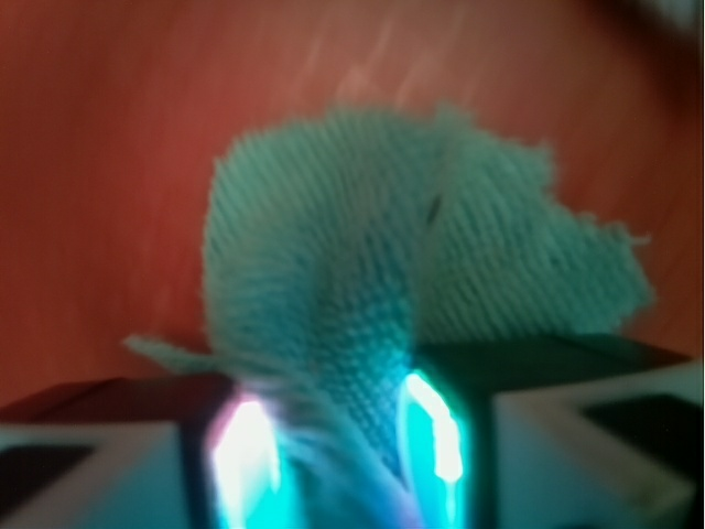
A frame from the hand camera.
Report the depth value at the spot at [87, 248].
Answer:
Roughly 7.5 cm from the viewpoint.
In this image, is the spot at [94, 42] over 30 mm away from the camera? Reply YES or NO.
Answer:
YES
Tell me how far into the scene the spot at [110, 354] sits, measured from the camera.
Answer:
Estimated at 8.0 cm.
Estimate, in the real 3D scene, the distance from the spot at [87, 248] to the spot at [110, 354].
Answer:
approx 2.4 cm
